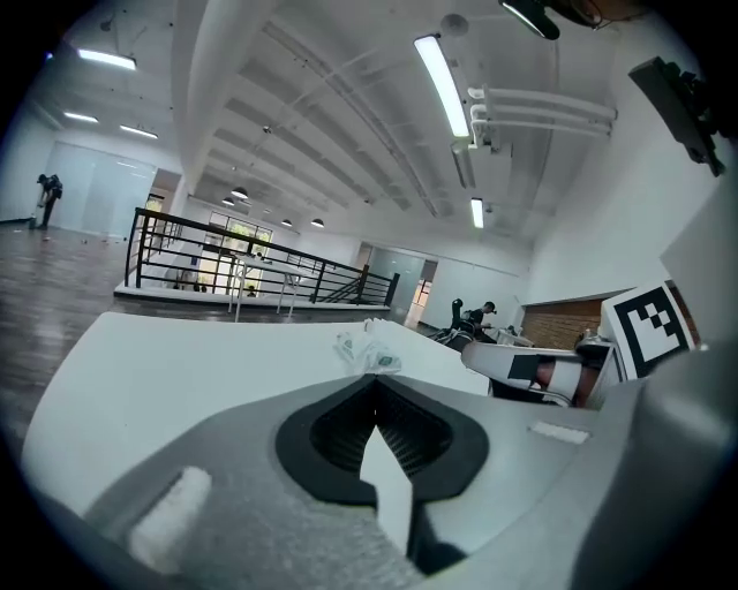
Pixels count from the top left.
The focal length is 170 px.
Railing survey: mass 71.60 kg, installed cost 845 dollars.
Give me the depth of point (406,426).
about 0.07 m
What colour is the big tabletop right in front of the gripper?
White
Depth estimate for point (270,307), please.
about 2.28 m
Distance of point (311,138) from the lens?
about 2.73 m
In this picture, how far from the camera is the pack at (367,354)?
about 0.36 m
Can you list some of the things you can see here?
Table, plastic packets, railing, people, ceiling lights, black-and-white marker
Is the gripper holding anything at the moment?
It doesn't appear to be holding anything.
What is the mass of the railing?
71.60 kg
